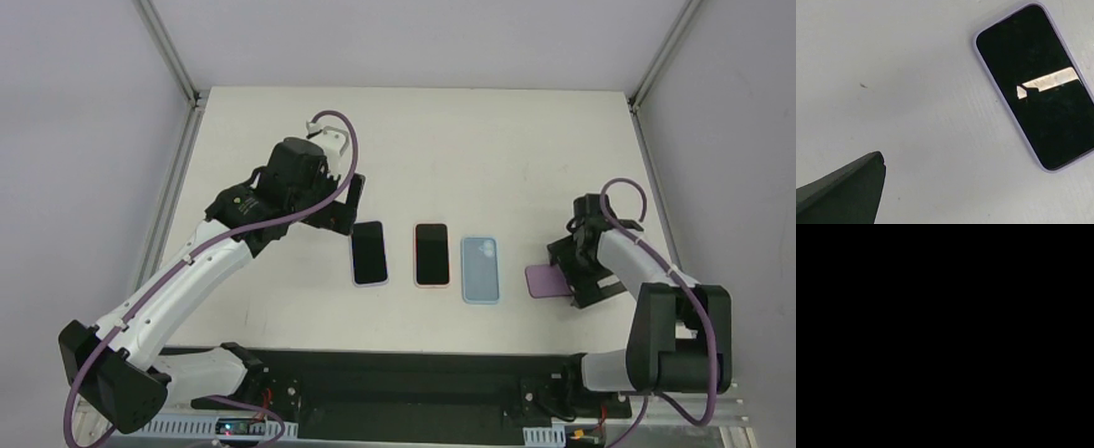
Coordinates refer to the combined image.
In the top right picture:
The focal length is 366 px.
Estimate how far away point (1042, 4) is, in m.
0.330
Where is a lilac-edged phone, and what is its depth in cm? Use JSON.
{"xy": [1042, 87], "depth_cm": 33.5}
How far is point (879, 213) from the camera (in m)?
0.353
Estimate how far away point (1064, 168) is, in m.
0.342
